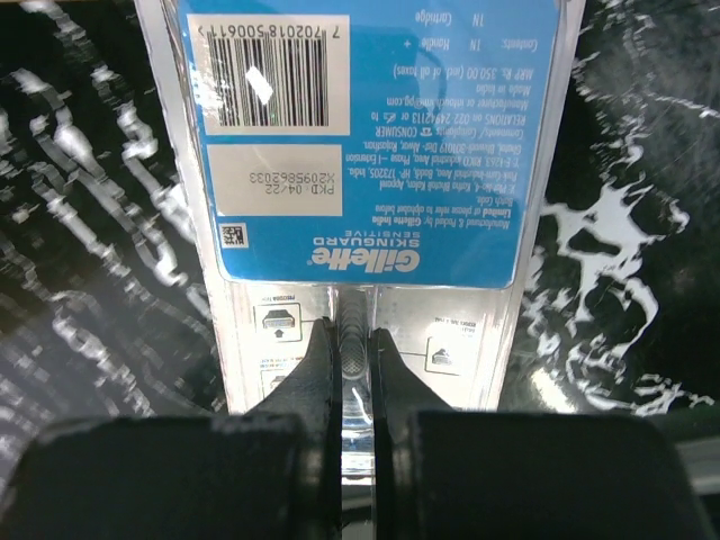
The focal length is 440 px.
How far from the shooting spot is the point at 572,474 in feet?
0.101

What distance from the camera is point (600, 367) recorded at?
0.613ft

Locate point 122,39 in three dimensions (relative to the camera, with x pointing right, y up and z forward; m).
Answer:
(-0.098, 0.095, 0.176)

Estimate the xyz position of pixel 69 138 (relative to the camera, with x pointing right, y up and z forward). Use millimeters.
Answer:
(-145, 67, 214)

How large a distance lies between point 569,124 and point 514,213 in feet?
0.182

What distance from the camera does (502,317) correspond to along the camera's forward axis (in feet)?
0.469

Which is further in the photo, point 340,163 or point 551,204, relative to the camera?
point 551,204

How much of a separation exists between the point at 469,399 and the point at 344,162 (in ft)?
0.332

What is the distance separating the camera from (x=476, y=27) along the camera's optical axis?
9.2cm

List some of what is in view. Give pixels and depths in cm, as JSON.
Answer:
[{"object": "blister pack", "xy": [360, 146], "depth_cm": 10.3}]

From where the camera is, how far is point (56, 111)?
0.678ft

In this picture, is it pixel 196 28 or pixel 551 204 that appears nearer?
pixel 196 28

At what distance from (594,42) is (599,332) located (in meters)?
0.108

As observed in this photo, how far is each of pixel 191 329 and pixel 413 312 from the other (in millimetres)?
171

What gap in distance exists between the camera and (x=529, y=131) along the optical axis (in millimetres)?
101

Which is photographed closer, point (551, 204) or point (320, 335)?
point (320, 335)

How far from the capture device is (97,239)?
24.6cm

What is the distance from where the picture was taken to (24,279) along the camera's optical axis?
29.2 cm
